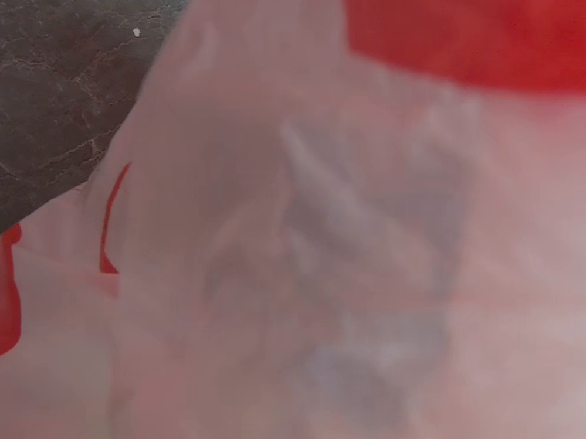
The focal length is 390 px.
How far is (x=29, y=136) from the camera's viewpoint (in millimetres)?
246

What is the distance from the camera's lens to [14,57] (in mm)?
260

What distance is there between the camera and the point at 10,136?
9.44 inches

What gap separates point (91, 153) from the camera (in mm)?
265

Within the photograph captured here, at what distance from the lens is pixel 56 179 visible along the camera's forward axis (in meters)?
0.246

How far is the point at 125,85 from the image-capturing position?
29.9cm
